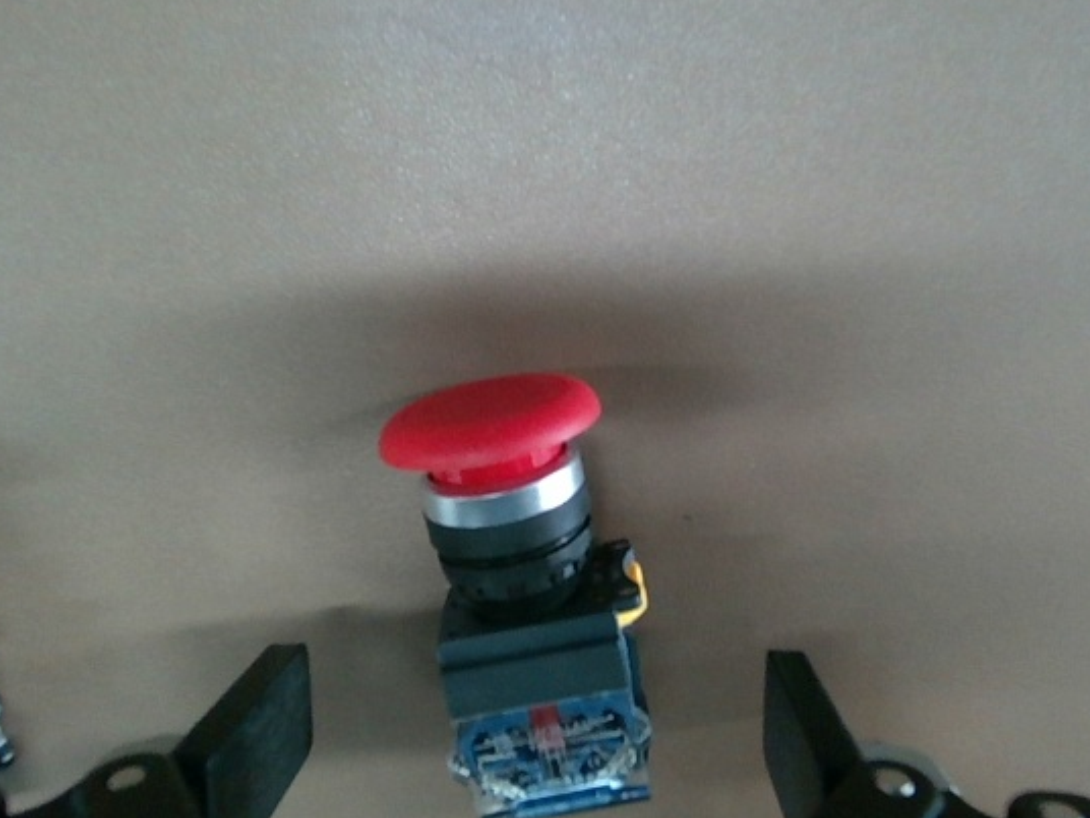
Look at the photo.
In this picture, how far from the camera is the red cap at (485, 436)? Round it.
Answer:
about 13 cm
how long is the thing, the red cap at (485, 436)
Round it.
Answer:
about 4 cm
